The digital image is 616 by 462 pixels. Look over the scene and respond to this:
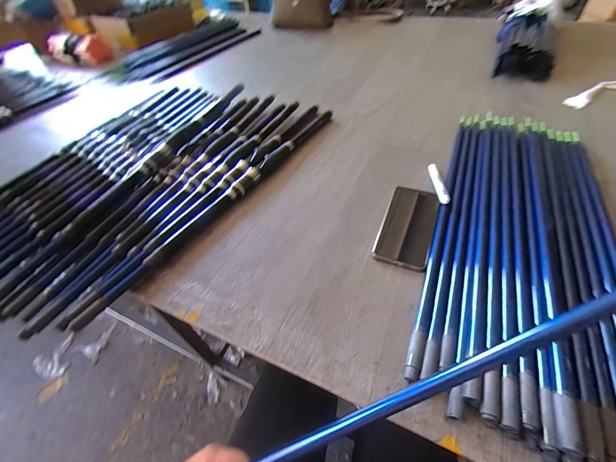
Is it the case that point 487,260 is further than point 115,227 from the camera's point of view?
No

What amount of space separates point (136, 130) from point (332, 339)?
0.648 meters

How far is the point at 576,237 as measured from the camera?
15.75 inches

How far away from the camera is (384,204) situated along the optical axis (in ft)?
1.598

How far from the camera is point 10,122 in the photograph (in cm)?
84.0

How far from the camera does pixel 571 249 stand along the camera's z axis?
38.9cm

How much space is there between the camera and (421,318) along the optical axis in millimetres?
341

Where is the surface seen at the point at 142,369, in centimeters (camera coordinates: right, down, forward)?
(-64.7, 54.2, 111.5)

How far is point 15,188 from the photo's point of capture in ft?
1.789

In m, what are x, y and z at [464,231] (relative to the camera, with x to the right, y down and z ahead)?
(0.233, 0.000, 0.425)

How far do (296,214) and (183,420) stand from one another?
0.924 metres

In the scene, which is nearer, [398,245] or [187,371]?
[398,245]

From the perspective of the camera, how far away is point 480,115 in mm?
658

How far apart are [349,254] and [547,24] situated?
3.357 ft

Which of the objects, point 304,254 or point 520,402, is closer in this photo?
point 520,402

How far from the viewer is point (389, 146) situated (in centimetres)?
61.5

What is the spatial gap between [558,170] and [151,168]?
728 mm

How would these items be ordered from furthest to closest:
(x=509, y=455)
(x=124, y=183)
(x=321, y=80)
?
1. (x=321, y=80)
2. (x=124, y=183)
3. (x=509, y=455)

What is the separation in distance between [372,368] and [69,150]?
2.397 feet

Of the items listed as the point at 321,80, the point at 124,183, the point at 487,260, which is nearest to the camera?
the point at 487,260

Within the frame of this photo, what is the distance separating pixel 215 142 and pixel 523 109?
71.9 cm

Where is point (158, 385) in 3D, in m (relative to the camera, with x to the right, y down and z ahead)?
(-0.563, 0.579, 1.070)

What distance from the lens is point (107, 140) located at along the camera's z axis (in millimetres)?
648
